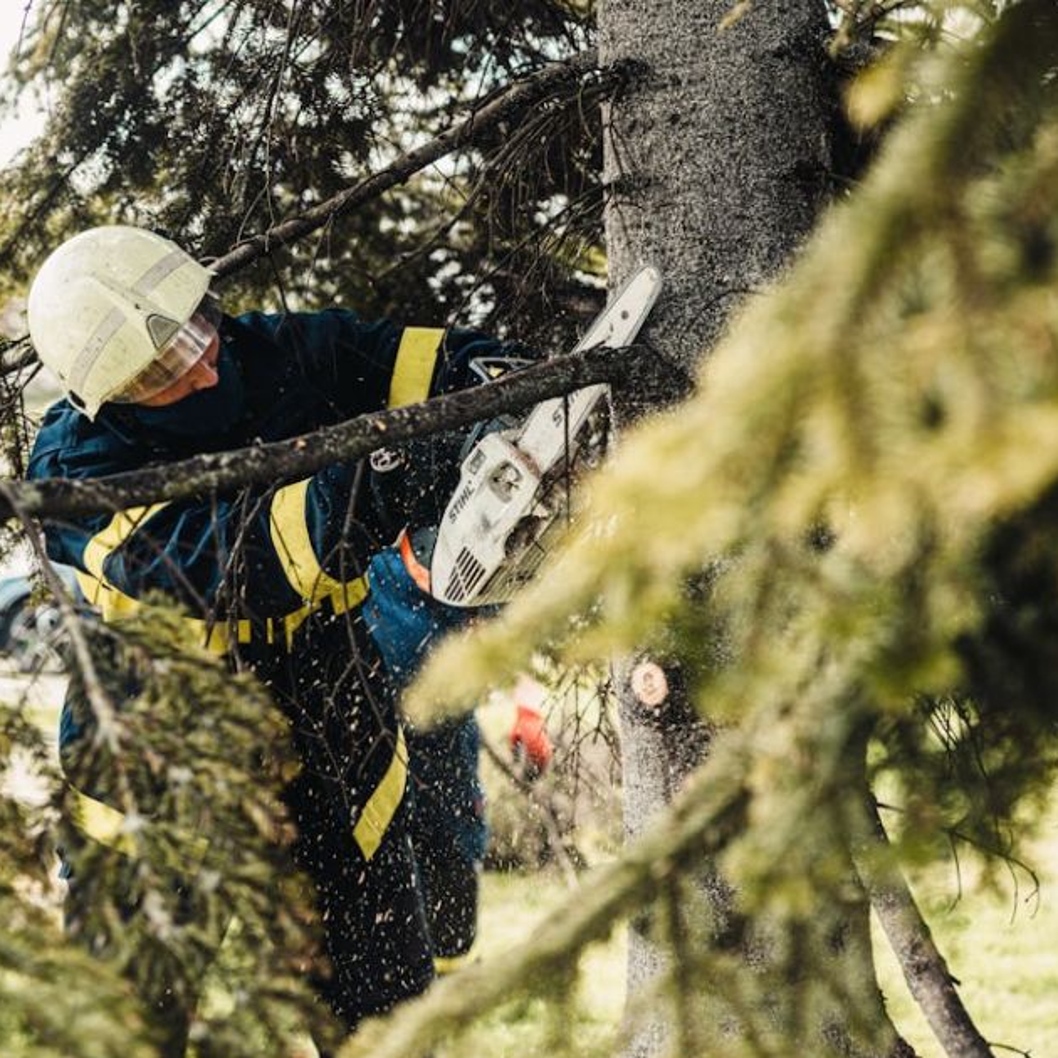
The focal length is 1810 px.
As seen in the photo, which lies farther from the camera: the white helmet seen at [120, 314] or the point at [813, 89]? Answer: white helmet seen at [120, 314]
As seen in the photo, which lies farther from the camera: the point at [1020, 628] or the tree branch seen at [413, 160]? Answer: tree branch seen at [413, 160]
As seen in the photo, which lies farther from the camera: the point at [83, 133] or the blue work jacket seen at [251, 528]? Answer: point at [83, 133]
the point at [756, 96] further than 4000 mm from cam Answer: Nope
